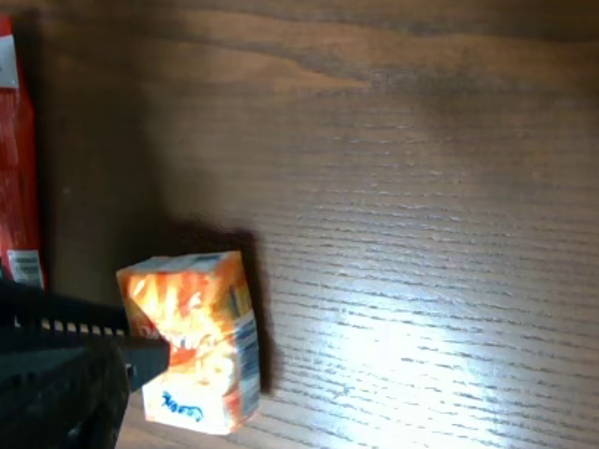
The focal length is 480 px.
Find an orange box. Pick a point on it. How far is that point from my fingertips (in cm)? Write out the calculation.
Where the fingertips would meet: at (361, 388), depth ≈ 9.5 cm
Orange box: at (185, 291), depth ≈ 19.4 cm
Forward = object depth − fingertip depth = 19.4 − 9.5 = 9.9 cm
Right of the fingertips ≈ -7.2 cm
Down from the fingertips ≈ -0.3 cm
Total distance = √(forward² + right² + down²) = √(9.9² + (-7.2)² + (-0.3)²) = 12.2 cm
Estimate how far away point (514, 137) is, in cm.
17.4
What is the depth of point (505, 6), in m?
0.17
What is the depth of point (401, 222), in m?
0.19
